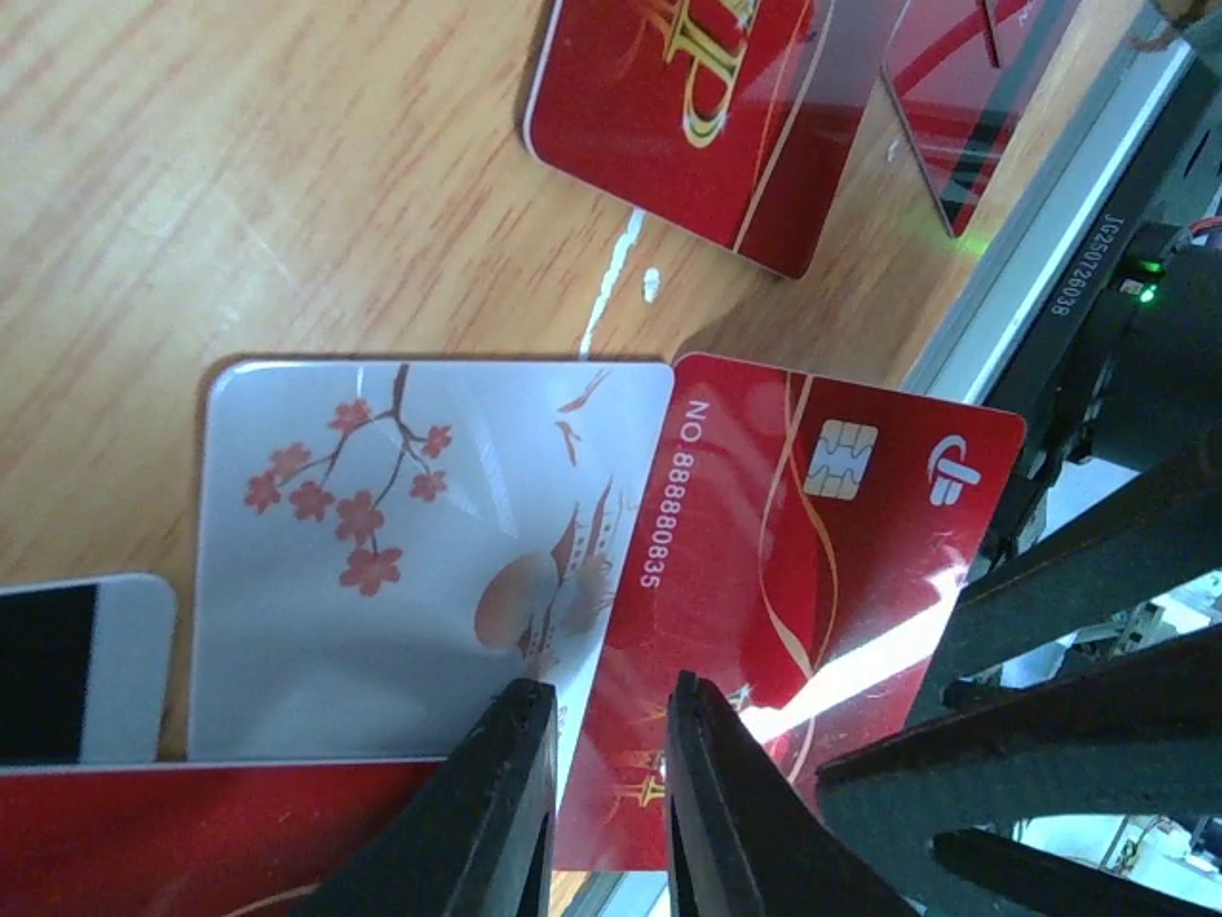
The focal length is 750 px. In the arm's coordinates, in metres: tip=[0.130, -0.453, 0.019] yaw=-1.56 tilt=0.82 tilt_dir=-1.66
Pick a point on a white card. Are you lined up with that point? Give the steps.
White card: at (417, 524)
Where the gripper would land, going straight down: (564, 682)
Gap right in the image ≈ -0.019 m
Gap up in the image ≈ 0.035 m
Image right, in the arm's axes = (cos(yaw), sin(yaw)) = (cos(-1.56), sin(-1.56)) = (0.011, -1.000)
Image up, in the arm's axes = (-sin(yaw), cos(yaw)) = (1.000, 0.011)
Move = gap right × image right + gap up × image up = -0.019 × (0.011, -1.000) + 0.035 × (1.000, 0.011) = (0.035, 0.019) m
Target = tip + move = (0.130, -0.453) + (0.035, 0.019) = (0.165, -0.434) m
Length of the move = √(0.035² + 0.019²) = 0.040 m
Lined up (within 0.02 m)? 0.040 ≥ 0.02, so no
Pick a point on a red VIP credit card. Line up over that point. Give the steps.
Red VIP credit card: at (816, 511)
Where the gripper would land, going straight down: (564, 682)
Gap right in the image ≈ 0.034 m
Gap up in the image ≈ 0.018 m
Image right, in the arm's axes = (cos(yaw), sin(yaw)) = (cos(-1.56), sin(-1.56)) = (0.011, -1.000)
Image up, in the arm's axes = (-sin(yaw), cos(yaw)) = (1.000, 0.011)
Move = gap right × image right + gap up × image up = 0.034 × (0.011, -1.000) + 0.018 × (1.000, 0.011) = (0.018, -0.034) m
Target = tip + move = (0.130, -0.453) + (0.018, -0.034) = (0.148, -0.487) m
Length of the move = √(0.018² + (-0.034)²) = 0.038 m
Lined up to begin with (within 0.02 m)? 0.038 ≥ 0.02, so no
